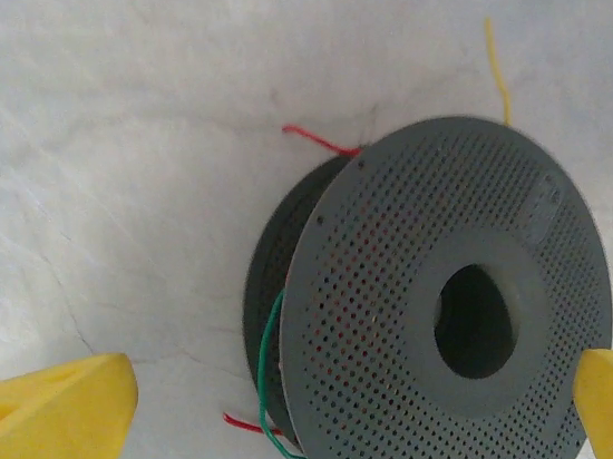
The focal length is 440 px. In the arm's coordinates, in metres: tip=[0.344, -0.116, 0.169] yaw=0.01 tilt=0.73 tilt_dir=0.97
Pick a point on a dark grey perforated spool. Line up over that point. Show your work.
Dark grey perforated spool: pixel (446, 275)
Spot straight below the gripper: (218, 311)
Offset right in the picture: about 0.088 m
Offset up in the picture: about 0.018 m
Picture right, in the arm's axes = (cos(yaw), sin(yaw)) = (cos(0.01), sin(0.01)) = (1.000, 0.010)
Picture up, in the arm's axes = (-sin(yaw), cos(yaw)) = (-0.010, 1.000)
Move = offset right * picture right + offset up * picture up = 0.088 * (1.000, 0.010) + 0.018 * (-0.010, 1.000) = (0.088, 0.019) m
New position = tip + move = (0.344, -0.116) + (0.088, 0.019) = (0.432, -0.097) m
Length of the move = sqrt(0.088^2 + 0.019^2) = 0.090 m
Lined up to begin with (within 0.02 m)? 0.090 >= 0.02, so no
